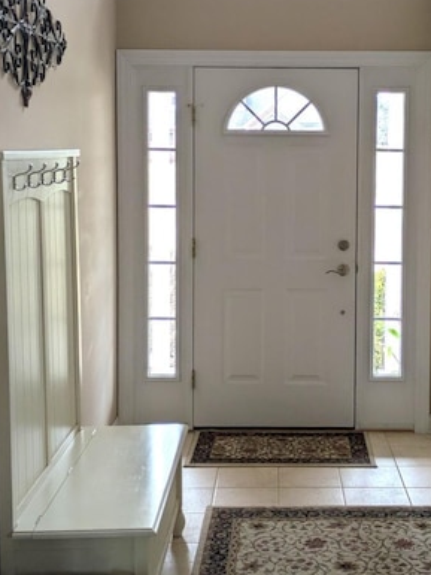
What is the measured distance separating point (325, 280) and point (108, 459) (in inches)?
69.1

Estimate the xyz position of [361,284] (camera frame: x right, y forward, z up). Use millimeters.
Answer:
(779, 4212, 18)

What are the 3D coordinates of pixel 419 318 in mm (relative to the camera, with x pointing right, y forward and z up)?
(1086, 4192, -165)

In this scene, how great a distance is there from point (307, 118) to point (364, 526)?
201 centimetres

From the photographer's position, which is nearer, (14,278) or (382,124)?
(14,278)

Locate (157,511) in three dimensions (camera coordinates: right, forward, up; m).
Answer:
(-0.17, 2.48, -0.66)

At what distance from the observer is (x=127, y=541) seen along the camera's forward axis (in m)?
2.38

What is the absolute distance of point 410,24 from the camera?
3941 mm

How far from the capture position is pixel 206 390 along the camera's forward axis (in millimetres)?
4375

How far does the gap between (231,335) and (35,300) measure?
1900mm

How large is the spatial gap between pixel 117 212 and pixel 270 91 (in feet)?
3.33

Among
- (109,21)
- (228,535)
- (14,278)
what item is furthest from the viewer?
(109,21)

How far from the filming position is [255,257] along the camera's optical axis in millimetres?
4235

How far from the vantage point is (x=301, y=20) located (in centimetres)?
398

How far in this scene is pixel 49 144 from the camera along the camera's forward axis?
2.91 metres

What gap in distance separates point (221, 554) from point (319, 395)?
1392 mm

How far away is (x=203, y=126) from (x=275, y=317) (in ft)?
3.54

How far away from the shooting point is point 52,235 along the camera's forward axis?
2759 millimetres

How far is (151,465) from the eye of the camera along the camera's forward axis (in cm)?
281

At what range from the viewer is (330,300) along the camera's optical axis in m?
4.24

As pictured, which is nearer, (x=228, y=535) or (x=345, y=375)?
(x=228, y=535)

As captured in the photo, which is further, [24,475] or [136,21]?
[136,21]

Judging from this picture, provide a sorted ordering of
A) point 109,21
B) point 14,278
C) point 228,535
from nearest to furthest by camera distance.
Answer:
1. point 14,278
2. point 228,535
3. point 109,21
